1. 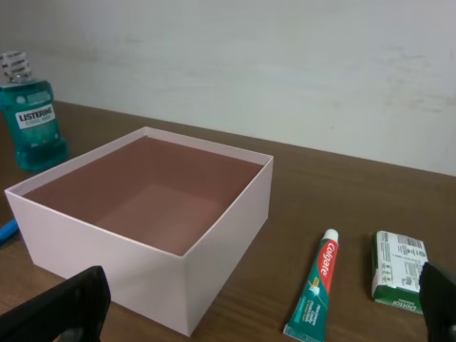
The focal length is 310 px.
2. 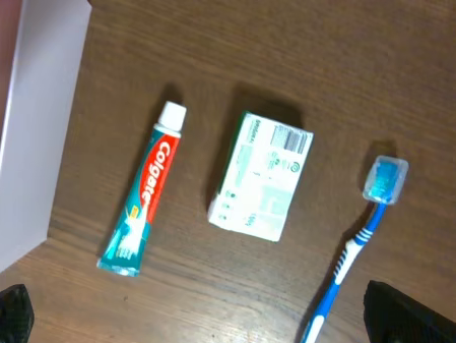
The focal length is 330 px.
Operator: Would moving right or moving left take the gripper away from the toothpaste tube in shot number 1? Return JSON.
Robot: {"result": "left"}
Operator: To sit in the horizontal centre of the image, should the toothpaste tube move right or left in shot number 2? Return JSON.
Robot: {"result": "right"}
